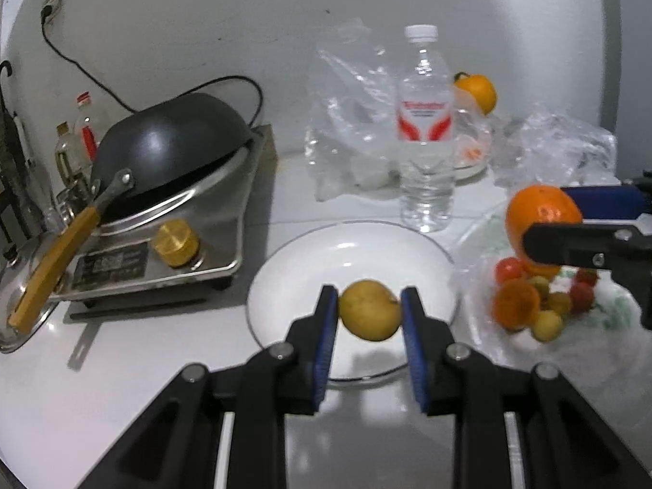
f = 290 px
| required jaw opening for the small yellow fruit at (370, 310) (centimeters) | 2.6 |
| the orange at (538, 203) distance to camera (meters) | 0.119 |
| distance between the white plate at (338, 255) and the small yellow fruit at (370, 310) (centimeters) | 18.8 |
